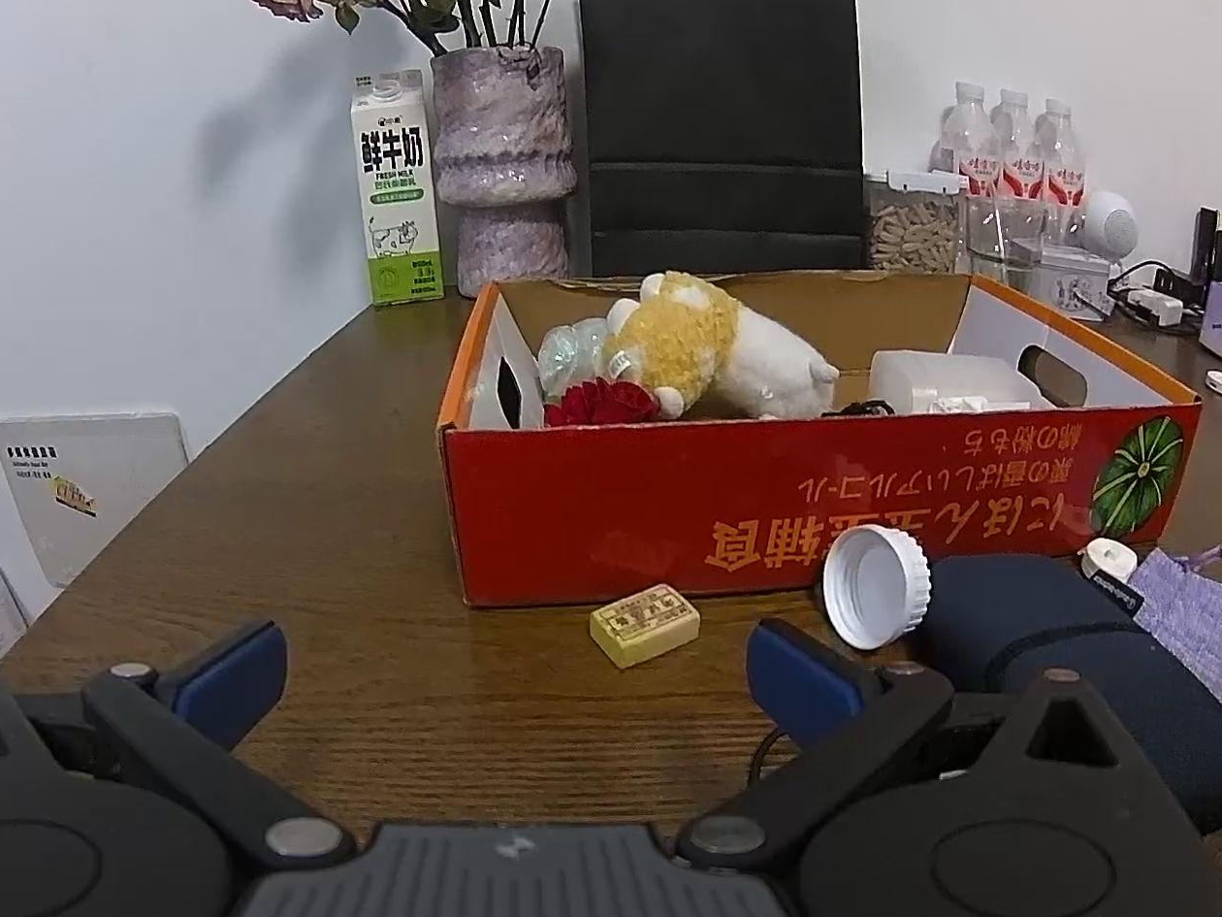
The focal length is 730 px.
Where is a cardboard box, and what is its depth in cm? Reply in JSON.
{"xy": [693, 504], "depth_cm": 23.6}
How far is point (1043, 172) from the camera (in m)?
0.60
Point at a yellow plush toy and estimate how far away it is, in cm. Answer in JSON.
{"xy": [688, 338], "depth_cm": 34.3}
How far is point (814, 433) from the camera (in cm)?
22.3
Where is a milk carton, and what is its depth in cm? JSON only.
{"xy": [391, 136], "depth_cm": 64.8}
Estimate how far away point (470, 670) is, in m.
0.24
